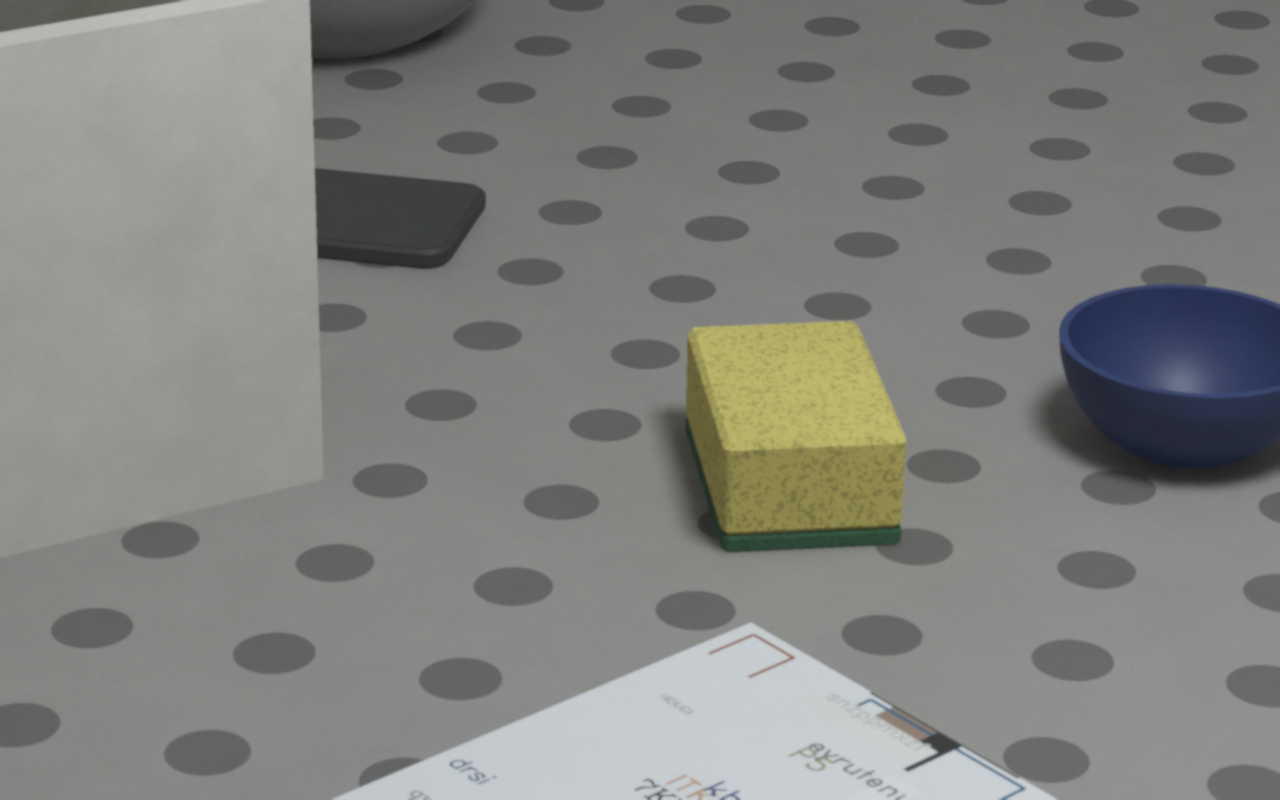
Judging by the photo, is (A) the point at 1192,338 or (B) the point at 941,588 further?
(A) the point at 1192,338

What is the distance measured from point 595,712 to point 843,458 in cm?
20.2

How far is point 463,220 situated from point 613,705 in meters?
0.433

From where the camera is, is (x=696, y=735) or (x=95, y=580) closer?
(x=696, y=735)

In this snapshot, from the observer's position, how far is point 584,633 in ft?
3.537

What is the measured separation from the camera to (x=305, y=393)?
115.1 cm

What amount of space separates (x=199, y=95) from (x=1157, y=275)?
411mm

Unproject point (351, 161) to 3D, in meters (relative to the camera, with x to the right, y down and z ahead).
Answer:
(-0.116, -0.096, 1.416)

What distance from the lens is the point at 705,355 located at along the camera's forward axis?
1.167 m

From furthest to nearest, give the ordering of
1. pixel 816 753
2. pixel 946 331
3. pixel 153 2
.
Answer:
pixel 946 331
pixel 153 2
pixel 816 753

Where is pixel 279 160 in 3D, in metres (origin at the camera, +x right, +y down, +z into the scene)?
(-0.114, -0.076, 1.111)

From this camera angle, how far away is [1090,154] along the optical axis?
4.704 ft

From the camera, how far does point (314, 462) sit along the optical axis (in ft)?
3.816

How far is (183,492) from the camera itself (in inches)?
44.95

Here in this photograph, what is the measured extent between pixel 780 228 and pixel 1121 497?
0.244 meters

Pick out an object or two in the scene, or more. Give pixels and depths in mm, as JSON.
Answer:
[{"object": "bowl", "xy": [1180, 359], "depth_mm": 1225}]

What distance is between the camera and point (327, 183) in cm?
137.4

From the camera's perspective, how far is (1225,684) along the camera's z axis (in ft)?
3.464
